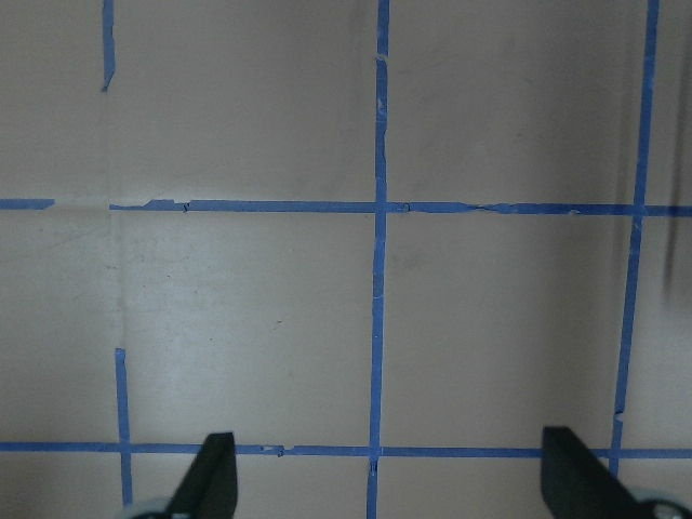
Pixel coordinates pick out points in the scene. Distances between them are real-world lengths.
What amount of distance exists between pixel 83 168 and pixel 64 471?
0.301m

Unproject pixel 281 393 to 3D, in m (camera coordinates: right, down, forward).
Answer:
(-0.065, 0.129, 0.488)

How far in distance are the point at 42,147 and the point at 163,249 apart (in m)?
0.141

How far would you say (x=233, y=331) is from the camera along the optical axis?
479 millimetres

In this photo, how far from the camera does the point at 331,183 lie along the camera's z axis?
46.0cm

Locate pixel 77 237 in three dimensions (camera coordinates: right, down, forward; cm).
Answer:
(-25.2, -2.1, 46.7)

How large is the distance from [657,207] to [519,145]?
0.142 metres

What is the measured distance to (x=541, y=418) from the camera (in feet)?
1.612

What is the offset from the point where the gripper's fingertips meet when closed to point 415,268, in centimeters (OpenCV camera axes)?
(5.1, -4.9, 31.1)

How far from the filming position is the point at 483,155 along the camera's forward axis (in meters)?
0.457

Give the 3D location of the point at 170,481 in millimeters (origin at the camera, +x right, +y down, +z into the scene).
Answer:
(-177, 221, 500)

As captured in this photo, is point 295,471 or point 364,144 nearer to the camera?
point 364,144

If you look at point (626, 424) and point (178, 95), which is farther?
point (626, 424)

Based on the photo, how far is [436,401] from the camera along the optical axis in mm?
489

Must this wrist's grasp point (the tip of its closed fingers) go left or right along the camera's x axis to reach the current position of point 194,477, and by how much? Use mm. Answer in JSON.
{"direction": "left", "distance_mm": 49}

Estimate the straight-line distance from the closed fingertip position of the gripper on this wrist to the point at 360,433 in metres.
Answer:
0.352

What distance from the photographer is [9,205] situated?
18.23 inches

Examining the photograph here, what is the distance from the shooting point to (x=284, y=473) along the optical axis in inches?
19.64

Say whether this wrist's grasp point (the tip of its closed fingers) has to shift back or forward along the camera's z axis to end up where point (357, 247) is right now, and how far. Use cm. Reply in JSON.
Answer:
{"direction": "forward", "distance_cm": 30.8}

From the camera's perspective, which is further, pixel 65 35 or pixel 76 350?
pixel 76 350

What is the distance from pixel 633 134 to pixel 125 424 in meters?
0.551

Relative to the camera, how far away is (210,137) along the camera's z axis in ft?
1.492

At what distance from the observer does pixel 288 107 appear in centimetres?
45.1

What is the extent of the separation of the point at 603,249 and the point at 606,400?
14.9 cm

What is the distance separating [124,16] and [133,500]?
1.509ft
